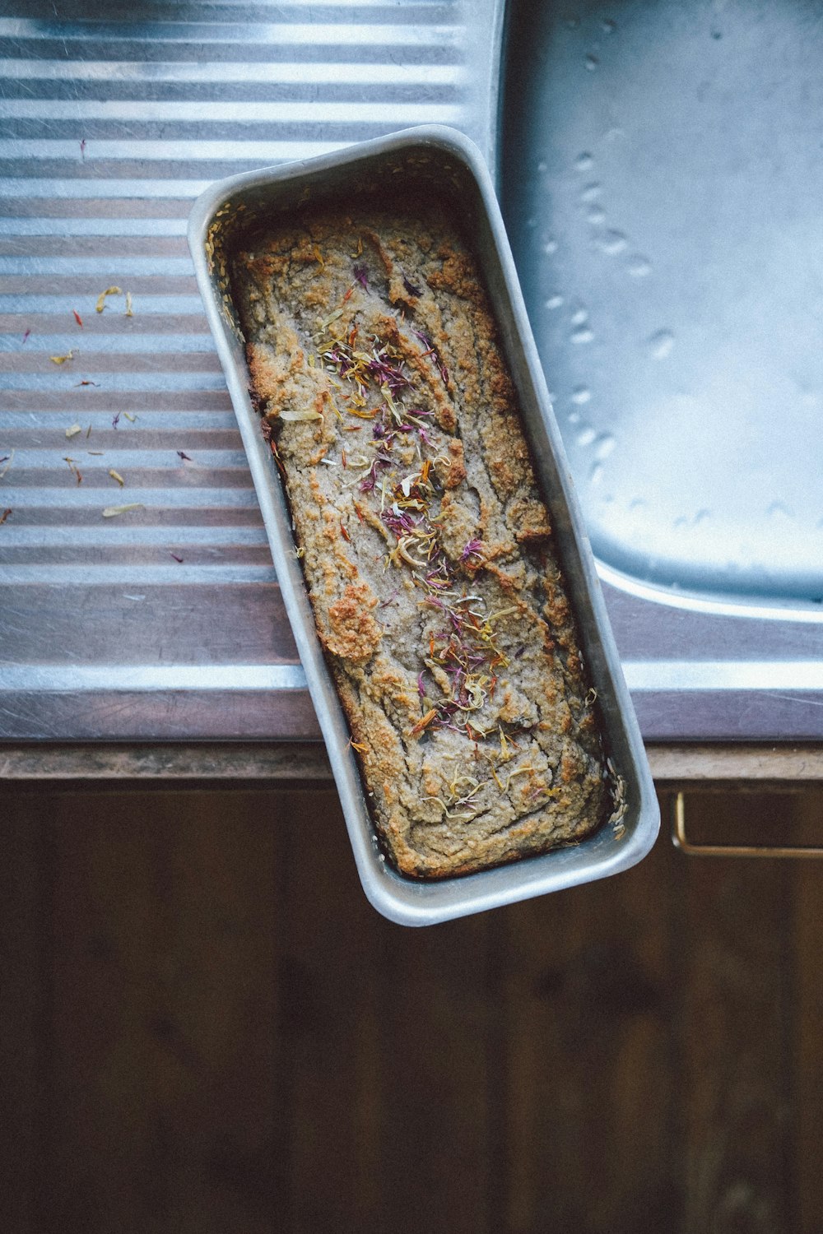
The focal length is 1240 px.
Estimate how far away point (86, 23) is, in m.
0.483
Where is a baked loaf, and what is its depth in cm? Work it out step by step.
Location: (420, 535)
Edge pixels: (332, 215), (509, 856)
Span in pixels = √((509 − 332)² + (856 − 215)²) = 665 px
Actual span ≈ 24.9 cm
Depth = focal length × actual span ÷ span in pixels = 1240 × 24.9 ÷ 665 = 46.4 cm
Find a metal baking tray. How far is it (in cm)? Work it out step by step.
Location: (497, 268)
Edge pixels: (337, 157), (534, 891)
Span in pixels = √((534 − 337)² + (891 − 157)²) = 760 px
Actual span ≈ 27.1 cm
Depth = focal length × actual span ÷ span in pixels = 1240 × 27.1 ÷ 760 = 44.2 cm
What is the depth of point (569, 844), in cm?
45.7
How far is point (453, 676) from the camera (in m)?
0.467
